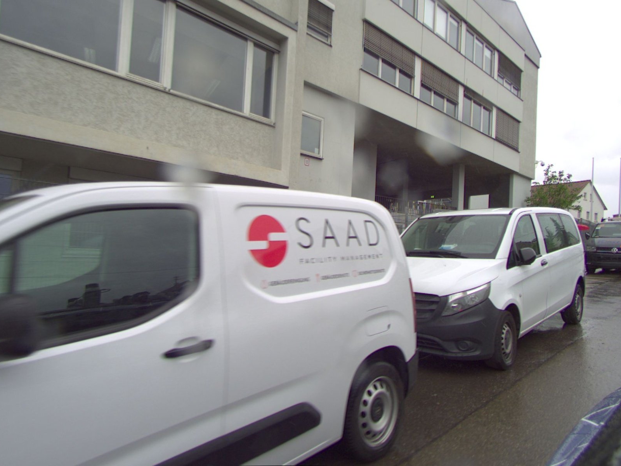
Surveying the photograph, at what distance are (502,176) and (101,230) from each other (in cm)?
3158

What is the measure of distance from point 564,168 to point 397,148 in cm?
1214

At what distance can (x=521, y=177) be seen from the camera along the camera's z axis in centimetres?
2726

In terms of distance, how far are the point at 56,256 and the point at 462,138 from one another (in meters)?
22.1

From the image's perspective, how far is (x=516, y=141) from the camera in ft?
85.4

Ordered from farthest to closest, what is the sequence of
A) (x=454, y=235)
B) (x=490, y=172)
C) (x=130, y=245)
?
(x=490, y=172) → (x=454, y=235) → (x=130, y=245)

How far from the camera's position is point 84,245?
148cm

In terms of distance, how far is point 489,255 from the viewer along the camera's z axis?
190 inches

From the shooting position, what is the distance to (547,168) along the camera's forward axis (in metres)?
27.9

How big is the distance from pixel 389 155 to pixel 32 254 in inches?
935

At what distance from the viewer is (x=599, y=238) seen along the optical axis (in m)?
14.8

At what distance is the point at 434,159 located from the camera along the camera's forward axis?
2463cm

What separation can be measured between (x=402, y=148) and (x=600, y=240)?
406 inches

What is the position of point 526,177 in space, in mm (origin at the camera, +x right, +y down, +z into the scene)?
(15058, -3761, 27972)

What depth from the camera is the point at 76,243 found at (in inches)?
56.4

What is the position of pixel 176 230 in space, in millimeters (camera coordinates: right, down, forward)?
(-640, -11, 1794)

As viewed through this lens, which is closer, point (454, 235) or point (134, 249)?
point (134, 249)

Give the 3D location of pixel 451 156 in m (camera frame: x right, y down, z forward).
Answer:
(8.42, -4.40, 23.66)

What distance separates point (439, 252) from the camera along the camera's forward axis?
5.08 metres

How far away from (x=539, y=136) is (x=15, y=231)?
33.2m

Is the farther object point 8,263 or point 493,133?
point 493,133

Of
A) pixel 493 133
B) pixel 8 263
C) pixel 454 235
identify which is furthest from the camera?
pixel 493 133

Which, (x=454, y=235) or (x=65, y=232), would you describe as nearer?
(x=65, y=232)
